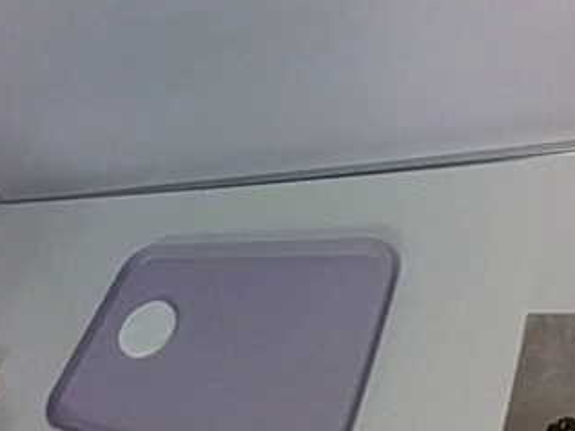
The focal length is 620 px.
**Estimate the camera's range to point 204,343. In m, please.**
0.534 m from the camera.

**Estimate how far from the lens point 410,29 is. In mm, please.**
Its depth is about 478 mm.

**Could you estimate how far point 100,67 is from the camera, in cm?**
Close to 64.3 cm.

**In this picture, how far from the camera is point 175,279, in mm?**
609 mm from the camera.

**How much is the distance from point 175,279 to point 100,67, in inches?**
I'd say 9.6 in.

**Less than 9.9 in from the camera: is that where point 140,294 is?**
nope

